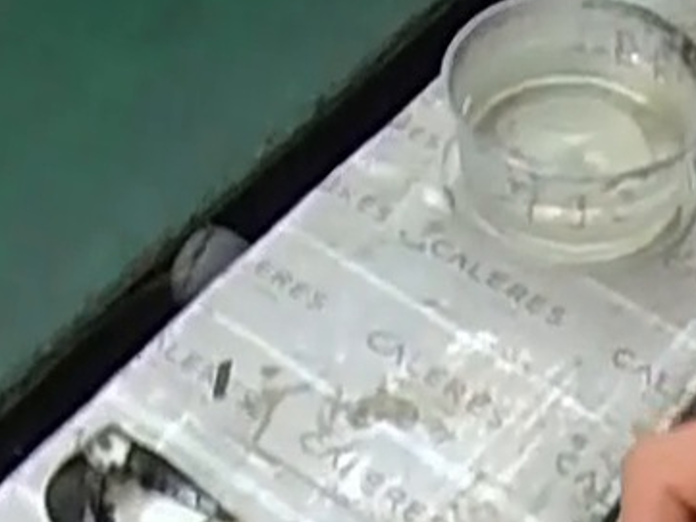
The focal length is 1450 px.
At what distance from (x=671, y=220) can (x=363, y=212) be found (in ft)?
0.452

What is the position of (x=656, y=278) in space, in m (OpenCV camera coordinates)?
(0.132, 0.007, 0.617)

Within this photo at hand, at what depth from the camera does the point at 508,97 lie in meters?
0.671

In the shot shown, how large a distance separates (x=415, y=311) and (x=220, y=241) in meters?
0.118

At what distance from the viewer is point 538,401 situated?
59.1 centimetres

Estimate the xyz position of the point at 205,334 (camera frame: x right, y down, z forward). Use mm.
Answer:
(-61, 31, 624)

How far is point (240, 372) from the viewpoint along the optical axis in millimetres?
612

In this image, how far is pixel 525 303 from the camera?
0.623 meters

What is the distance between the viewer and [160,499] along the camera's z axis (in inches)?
22.45

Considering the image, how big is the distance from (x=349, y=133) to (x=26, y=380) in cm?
19.1

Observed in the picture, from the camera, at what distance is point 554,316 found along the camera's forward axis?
61.8 cm

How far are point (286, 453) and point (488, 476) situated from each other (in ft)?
0.265

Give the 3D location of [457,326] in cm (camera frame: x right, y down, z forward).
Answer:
(4.7, 2.8, 61.8)

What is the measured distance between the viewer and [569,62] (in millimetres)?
692

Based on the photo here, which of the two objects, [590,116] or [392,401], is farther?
[590,116]

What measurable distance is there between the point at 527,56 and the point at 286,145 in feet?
0.403

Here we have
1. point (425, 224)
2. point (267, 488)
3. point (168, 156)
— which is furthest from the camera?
point (168, 156)

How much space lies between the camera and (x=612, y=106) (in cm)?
66.1

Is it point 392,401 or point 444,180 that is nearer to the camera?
point 392,401

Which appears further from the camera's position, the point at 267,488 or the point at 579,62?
the point at 579,62

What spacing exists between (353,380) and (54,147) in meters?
0.307

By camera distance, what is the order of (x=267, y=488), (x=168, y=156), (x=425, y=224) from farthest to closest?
(x=168, y=156), (x=425, y=224), (x=267, y=488)

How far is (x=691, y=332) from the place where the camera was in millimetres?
605
